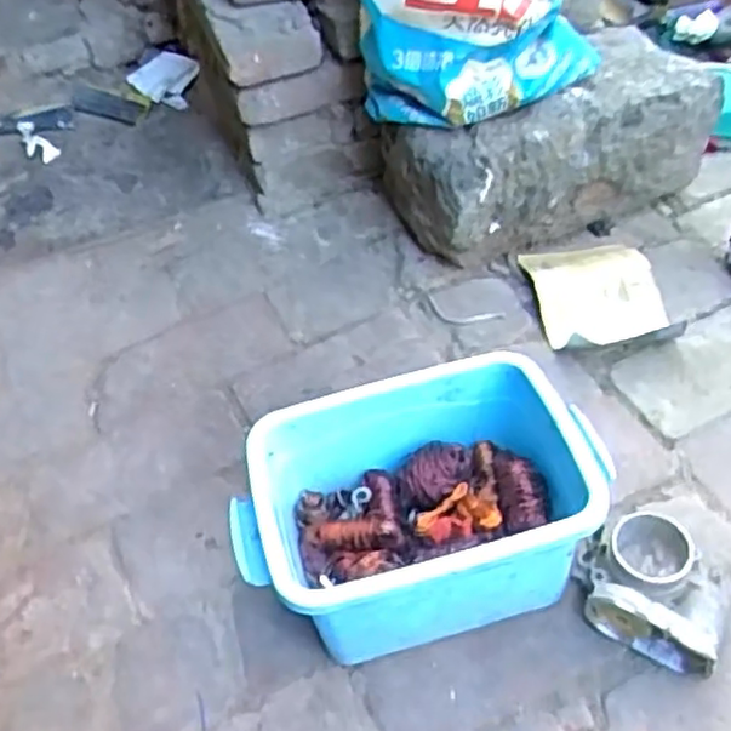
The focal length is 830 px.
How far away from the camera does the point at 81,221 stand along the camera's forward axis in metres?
1.133

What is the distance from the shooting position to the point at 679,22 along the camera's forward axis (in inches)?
47.02

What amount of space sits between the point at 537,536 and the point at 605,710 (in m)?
0.178

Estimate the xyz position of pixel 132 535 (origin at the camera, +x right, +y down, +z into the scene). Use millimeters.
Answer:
(-230, 168, 819)

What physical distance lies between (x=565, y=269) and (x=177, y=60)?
0.726 m

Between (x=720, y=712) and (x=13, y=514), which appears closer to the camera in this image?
(x=720, y=712)

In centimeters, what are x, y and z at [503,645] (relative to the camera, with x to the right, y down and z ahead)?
(11.8, 24.0, 71.1)

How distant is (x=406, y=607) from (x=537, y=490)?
0.147 m

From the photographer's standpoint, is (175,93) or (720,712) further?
(175,93)

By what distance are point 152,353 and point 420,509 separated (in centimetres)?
40.7

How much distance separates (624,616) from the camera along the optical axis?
662 mm

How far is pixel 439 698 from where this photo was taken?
0.688 m

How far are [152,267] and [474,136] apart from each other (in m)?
0.466

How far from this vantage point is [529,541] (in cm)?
60.5

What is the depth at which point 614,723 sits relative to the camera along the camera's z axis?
0.662 metres

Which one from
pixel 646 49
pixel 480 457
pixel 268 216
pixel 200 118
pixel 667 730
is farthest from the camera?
pixel 200 118

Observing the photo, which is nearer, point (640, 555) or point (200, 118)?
point (640, 555)

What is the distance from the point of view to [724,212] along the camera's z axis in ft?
3.312

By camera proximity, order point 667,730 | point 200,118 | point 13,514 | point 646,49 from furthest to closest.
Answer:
point 200,118 > point 646,49 > point 13,514 > point 667,730

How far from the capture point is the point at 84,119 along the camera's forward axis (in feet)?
4.163

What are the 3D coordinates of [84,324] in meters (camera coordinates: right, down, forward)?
(-0.351, -0.051, 1.030)

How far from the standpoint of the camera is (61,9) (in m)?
1.304

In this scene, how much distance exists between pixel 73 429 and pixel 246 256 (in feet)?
1.028
